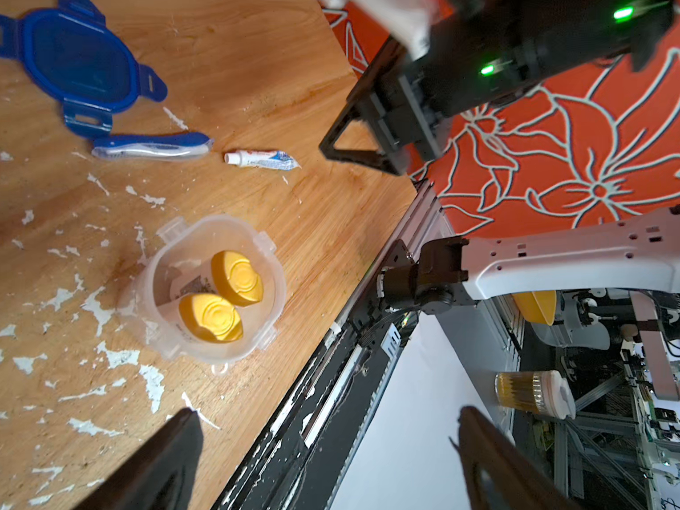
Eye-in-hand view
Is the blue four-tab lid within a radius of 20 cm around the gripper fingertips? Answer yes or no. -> No
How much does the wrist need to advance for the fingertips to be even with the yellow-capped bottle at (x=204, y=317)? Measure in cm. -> 8.4 cm
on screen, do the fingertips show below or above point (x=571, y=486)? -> Above
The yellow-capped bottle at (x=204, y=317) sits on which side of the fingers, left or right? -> Left
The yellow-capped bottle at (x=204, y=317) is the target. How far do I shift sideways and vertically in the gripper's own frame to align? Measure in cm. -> 7.6 cm left; 2.7 cm down
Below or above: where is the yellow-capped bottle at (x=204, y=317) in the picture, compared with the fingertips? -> Above
